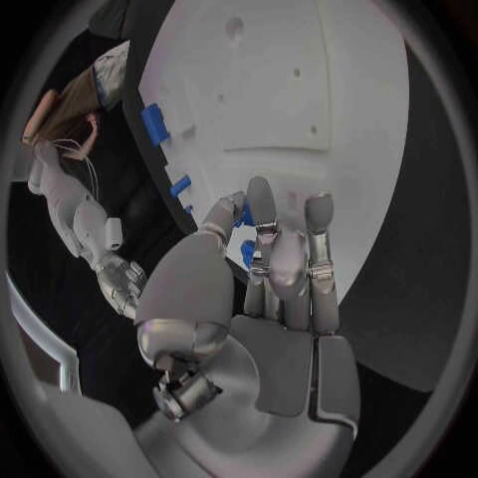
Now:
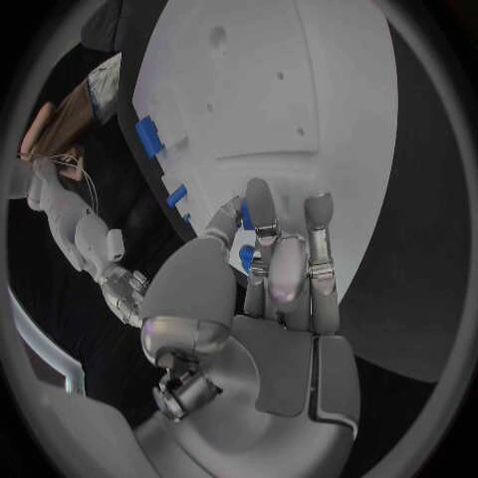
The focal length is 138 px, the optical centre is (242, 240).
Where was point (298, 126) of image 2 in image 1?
[311, 124]
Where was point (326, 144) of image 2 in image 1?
[336, 145]
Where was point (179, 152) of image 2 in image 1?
[185, 142]
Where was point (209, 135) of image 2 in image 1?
[218, 126]
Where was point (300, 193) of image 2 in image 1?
[308, 191]
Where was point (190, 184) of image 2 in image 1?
[195, 175]
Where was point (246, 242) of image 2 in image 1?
[248, 237]
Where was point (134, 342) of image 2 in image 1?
[130, 333]
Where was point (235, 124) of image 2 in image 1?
[246, 117]
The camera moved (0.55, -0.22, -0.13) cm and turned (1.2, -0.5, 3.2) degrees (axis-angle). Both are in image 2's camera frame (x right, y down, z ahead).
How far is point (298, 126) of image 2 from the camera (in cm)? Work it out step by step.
Match in image 1: (311, 124)
Lens distortion: too large to triangulate
Estimated depth: about 7.6 cm
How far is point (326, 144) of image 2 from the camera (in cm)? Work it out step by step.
Match in image 1: (336, 145)
Lens distortion: too large to triangulate
Estimated depth: about 7.6 cm
